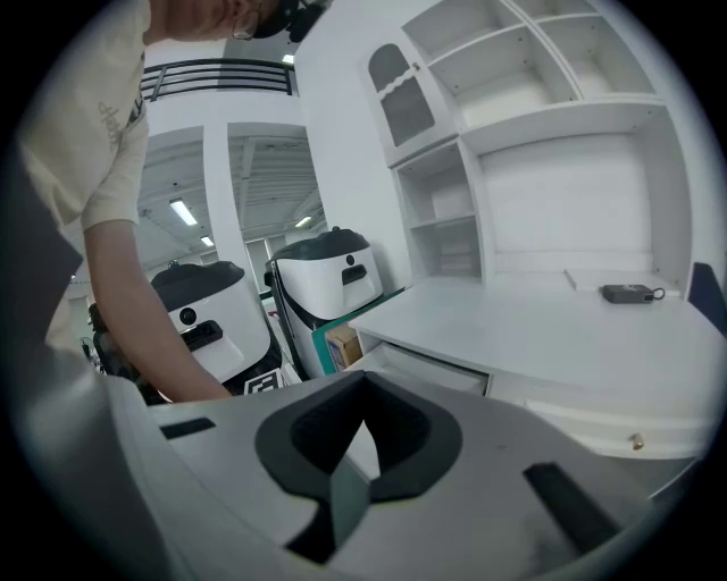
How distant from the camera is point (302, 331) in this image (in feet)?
2.785

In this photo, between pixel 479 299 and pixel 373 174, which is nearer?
pixel 479 299

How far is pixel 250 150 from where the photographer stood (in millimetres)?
1492

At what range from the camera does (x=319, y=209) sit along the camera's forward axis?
4.536 meters

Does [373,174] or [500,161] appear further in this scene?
[373,174]

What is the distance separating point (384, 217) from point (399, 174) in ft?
1.418

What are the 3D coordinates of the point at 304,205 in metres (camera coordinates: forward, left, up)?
(4.277, 1.608, 2.141)

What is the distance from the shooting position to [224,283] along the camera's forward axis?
0.510 metres

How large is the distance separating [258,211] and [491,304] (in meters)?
5.106

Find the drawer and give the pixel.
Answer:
(426, 365)

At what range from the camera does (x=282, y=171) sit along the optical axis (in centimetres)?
251.0

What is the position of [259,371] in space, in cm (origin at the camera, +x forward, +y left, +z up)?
(55.5, 40.2, -33.8)

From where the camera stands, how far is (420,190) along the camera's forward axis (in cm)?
72.1

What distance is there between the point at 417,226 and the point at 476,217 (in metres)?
0.227

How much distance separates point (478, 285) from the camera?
1.786 ft

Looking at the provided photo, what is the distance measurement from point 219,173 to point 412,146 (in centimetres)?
145.9

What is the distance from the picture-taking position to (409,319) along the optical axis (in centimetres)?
44.8

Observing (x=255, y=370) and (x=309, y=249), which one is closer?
(x=255, y=370)
